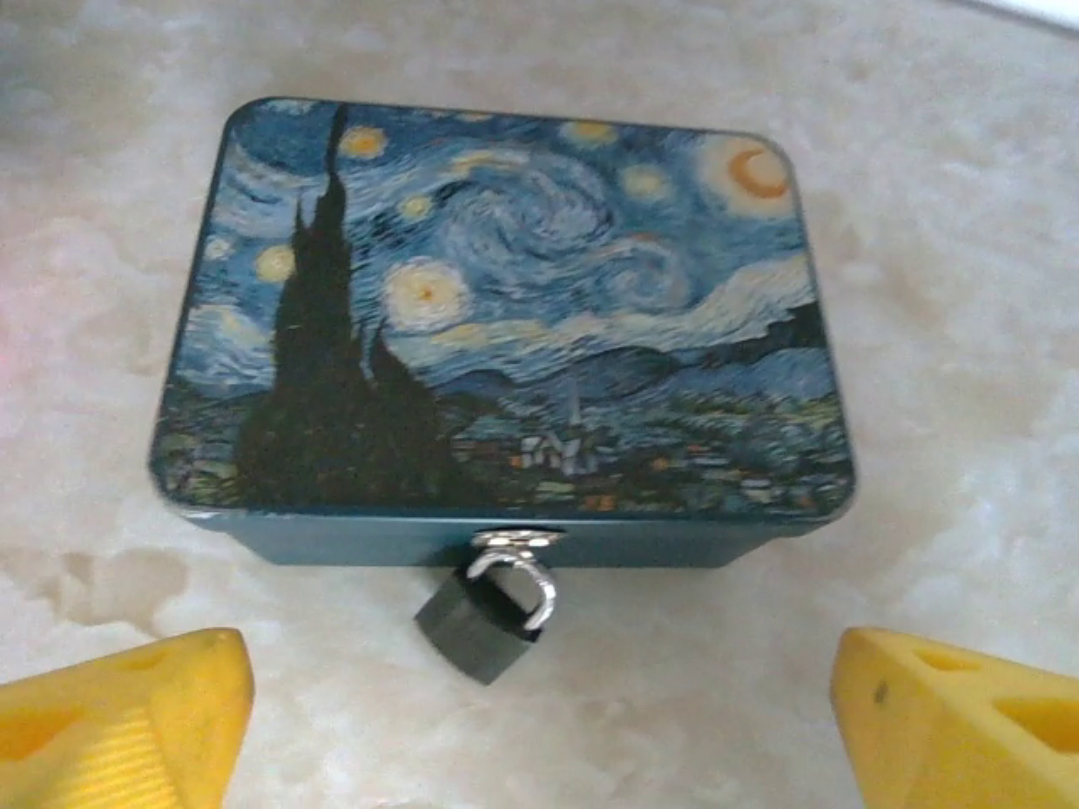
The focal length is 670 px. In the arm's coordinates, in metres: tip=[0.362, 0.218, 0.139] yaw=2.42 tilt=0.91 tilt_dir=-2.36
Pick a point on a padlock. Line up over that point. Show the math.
Padlock: pixel (481, 631)
Spot straight below the gripper: (502, 702)
Gap right in the image ≈ -0.007 m
Gap up in the image ≈ 0.017 m
Image right, in the arm's axes = (cos(yaw), sin(yaw)) = (cos(2.42), sin(2.42)) = (-0.751, 0.661)
Image up, in the arm's axes = (-sin(yaw), cos(yaw)) = (-0.661, -0.751)
Move = gap right · image right + gap up · image up = -0.007 · (-0.751, 0.661) + 0.017 · (-0.661, -0.751) = (-0.006, -0.017) m
Target = tip + move = (0.362, 0.218) + (-0.006, -0.017) = (0.356, 0.201) m
Length of the move = √((-0.006)² + (-0.017)²) = 0.018 m
Lined up already (within 0.02 m)? 0.018 < 0.02, so yes
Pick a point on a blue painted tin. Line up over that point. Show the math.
Blue painted tin: pixel (462, 324)
Spot straight below the gripper: (502, 702)
Gap right in the image ≈ -0.016 m
Gap up in the image ≈ 0.087 m
Image right, in the arm's axes = (cos(yaw), sin(yaw)) = (cos(2.42), sin(2.42)) = (-0.751, 0.661)
Image up, in the arm's axes = (-sin(yaw), cos(yaw)) = (-0.661, -0.751)
Move = gap right · image right + gap up · image up = -0.016 · (-0.751, 0.661) + 0.087 · (-0.661, -0.751) = (-0.045, -0.076) m
Target = tip + move = (0.362, 0.218) + (-0.045, -0.076) = (0.317, 0.142) m
Length of the move = √((-0.045)² + (-0.076)²) = 0.088 m
Lined up already (within 0.02 m)? 0.088 ≥ 0.02, so no
